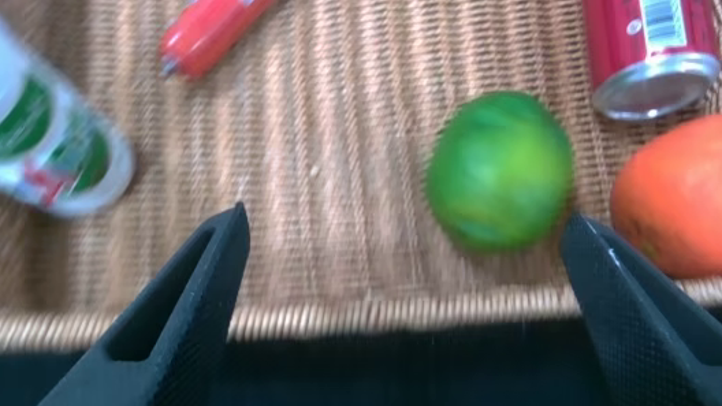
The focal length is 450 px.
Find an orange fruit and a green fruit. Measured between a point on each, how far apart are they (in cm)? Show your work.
Orange fruit: pixel (710, 193), depth ≈ 18.0 cm
Green fruit: pixel (501, 168), depth ≈ 19.2 cm
Difference across the image ≈ 8.3 cm
Depth difference = 19.2 - 18.0 = 1.2 cm
Distance = √(difference across the image² + depth difference²) = √(8.3² + 1.2²) = 8.4 cm
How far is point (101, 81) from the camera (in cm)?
25.4
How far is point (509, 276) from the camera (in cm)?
23.7
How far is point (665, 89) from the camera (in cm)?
22.2
